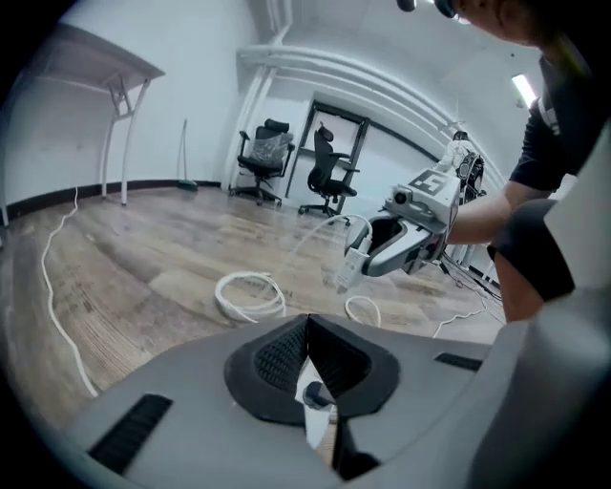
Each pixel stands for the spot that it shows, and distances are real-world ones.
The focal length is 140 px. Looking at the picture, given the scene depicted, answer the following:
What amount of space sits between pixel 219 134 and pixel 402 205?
258.2cm

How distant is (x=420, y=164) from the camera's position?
7.283 ft

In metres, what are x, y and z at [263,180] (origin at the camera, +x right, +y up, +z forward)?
(-0.575, 0.853, 1.804)

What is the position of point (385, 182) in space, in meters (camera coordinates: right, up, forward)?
(1.473, 1.151, 2.384)

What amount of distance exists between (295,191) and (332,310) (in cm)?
240.2

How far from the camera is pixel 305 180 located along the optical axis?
94.64 inches

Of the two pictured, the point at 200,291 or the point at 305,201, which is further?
the point at 305,201

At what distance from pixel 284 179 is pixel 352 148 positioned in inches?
52.34

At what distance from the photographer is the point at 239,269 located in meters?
0.40

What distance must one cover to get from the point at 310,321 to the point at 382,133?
10.446ft

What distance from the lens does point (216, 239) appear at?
0.52 metres

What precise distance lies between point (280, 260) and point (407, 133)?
3.11 meters

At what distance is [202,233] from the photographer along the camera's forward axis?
1.727 ft

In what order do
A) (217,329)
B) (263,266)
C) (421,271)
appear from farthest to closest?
(421,271), (263,266), (217,329)

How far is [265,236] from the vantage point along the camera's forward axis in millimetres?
715

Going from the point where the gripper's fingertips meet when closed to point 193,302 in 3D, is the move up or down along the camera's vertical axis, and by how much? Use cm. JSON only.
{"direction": "down", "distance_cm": 6.8}

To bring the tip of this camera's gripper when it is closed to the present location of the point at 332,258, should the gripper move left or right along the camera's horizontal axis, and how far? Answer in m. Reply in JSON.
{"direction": "right", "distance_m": 0.122}

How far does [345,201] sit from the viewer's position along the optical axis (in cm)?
251.4

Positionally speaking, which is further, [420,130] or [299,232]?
[420,130]

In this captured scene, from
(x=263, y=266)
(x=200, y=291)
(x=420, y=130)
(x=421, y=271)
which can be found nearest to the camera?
(x=200, y=291)

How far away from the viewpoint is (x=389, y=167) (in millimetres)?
2283

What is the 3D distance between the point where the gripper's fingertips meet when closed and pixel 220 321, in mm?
231

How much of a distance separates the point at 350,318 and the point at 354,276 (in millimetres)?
246

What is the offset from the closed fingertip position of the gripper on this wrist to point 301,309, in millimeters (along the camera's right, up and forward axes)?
(-21, -106, 220)

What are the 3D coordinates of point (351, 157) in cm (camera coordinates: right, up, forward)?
(77.9, 150.5, 220.3)

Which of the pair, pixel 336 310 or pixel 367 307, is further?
pixel 367 307

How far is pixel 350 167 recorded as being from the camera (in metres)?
2.24
